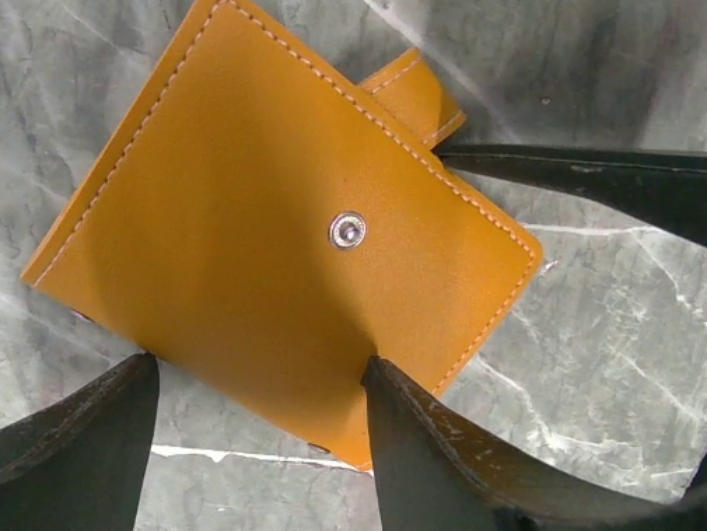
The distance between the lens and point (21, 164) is 0.128 metres.
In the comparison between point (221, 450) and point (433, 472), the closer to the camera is point (433, 472).
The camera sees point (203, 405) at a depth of 0.159 metres.
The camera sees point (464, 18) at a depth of 0.150 metres.
